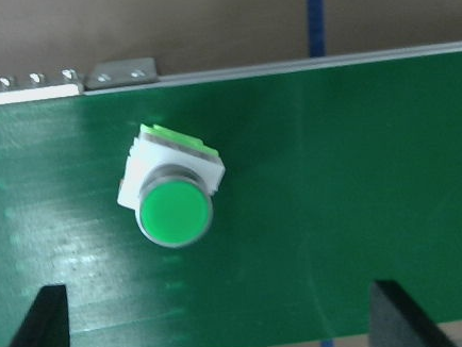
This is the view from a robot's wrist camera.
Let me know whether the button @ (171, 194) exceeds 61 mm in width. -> no
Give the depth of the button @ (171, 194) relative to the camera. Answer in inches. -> 8.1 in
